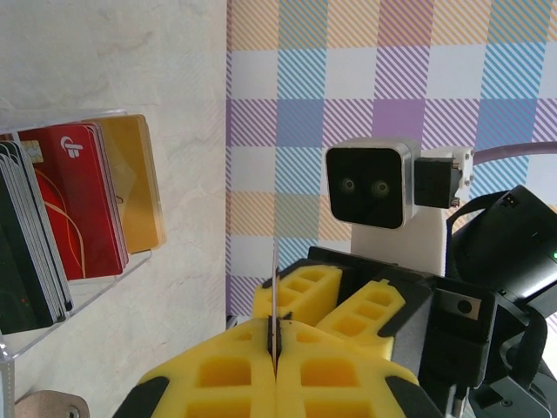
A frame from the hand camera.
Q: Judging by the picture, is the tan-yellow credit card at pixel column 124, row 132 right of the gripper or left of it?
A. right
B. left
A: B.
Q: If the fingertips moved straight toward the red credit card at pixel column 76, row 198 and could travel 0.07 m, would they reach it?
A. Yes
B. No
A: B.
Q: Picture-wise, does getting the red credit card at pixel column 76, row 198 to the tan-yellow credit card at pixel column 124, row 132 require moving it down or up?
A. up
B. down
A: A.
